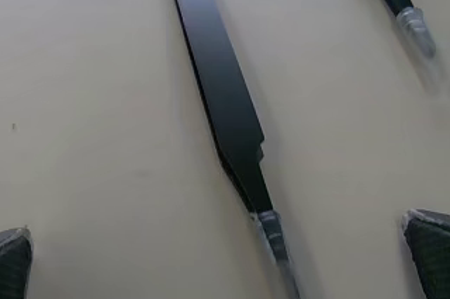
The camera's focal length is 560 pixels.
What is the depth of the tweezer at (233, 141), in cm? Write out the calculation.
Physical size ≈ 1.0 cm
Edge pixels: (215, 148), (262, 132)
Size in the image = √((262 - 215)² + (148 - 132)²) = 50 px
Depth = focal length · physical size / size in the image = 560 · 1.0 / 50 = 11.2 cm
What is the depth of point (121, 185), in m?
0.11
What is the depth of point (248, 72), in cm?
12.6
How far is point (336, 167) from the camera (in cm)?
11.4
